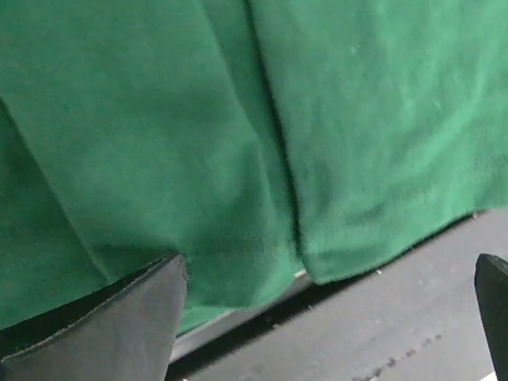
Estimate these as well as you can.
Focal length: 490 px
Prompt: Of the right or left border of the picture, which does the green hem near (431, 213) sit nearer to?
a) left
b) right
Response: b

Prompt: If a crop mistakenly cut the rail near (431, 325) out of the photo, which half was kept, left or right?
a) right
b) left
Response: b

